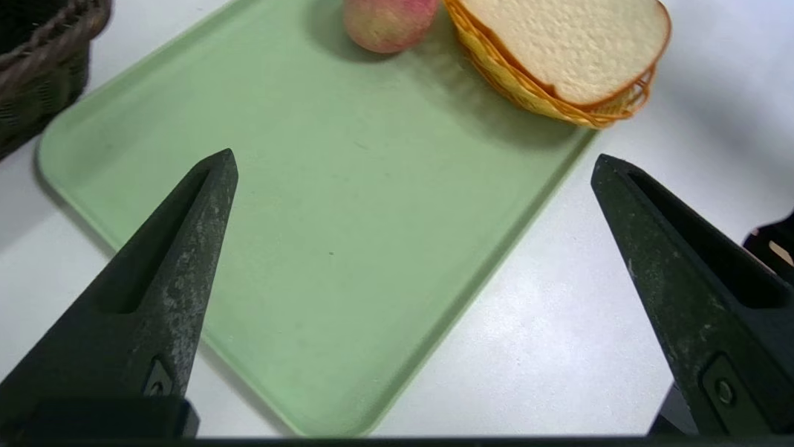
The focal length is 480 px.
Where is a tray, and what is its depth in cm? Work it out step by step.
Position in the image: (401, 170)
Endpoints: (214, 13), (481, 285)
Size in the image = √((481 - 214)² + (285 - 13)²) = 381 px
Physical size ≈ 27.1 cm
Distance = focal length × physical size / size in the image = 480 × 27.1 / 381 = 34.1 cm
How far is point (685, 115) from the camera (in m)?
0.411
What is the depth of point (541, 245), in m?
0.341
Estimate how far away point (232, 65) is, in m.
0.344
